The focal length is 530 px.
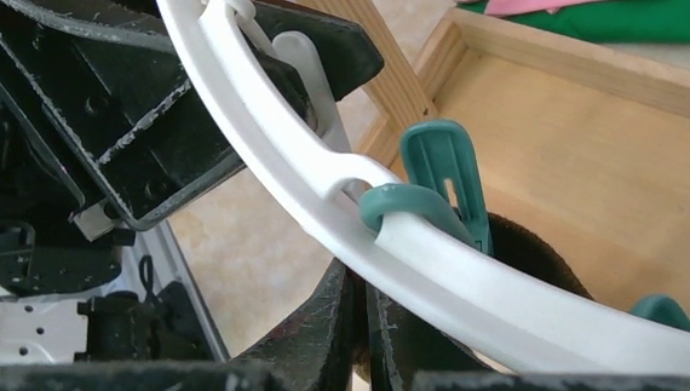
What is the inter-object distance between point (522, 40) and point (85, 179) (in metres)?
0.417

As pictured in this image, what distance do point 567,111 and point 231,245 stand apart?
40.1 cm

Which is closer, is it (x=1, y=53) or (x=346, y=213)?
(x=346, y=213)

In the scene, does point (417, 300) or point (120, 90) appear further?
point (120, 90)

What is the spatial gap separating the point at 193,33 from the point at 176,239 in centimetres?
62.0

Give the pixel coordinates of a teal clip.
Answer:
(447, 171)

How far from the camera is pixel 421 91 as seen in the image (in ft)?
1.669

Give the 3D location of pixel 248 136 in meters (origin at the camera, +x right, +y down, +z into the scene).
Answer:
(-0.017, -0.011, 0.094)

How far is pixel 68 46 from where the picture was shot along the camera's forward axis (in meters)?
0.157

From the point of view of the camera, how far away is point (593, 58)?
0.431 m

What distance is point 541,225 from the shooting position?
1.474ft

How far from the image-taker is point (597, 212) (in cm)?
42.9

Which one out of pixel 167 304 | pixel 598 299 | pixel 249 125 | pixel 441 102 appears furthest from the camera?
pixel 167 304

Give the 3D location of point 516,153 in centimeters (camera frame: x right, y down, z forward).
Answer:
(16.3, -4.0, 48.7)

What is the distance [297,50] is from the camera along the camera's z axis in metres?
0.131

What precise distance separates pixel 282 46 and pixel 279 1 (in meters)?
0.016

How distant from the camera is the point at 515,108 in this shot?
504 mm

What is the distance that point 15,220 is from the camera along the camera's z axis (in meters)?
0.258
